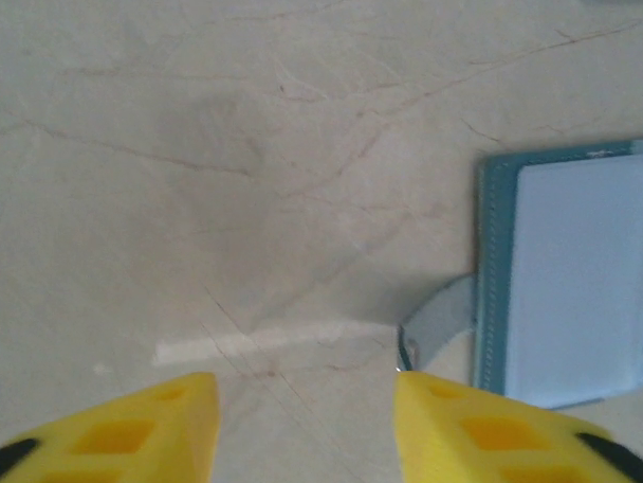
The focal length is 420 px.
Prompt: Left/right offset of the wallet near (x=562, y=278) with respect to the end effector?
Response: 9.1 centimetres to the right

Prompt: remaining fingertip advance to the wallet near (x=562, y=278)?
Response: Approximately 5.6 centimetres

